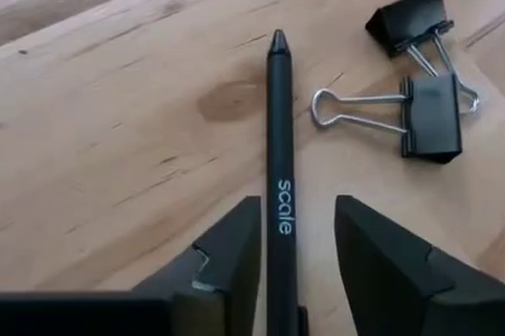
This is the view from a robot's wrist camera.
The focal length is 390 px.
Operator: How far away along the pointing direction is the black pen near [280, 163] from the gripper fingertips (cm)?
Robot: 3.4 cm in the pointing direction.
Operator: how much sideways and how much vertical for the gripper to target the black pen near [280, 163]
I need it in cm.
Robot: 0.6 cm left and 0.2 cm up in the tool frame.
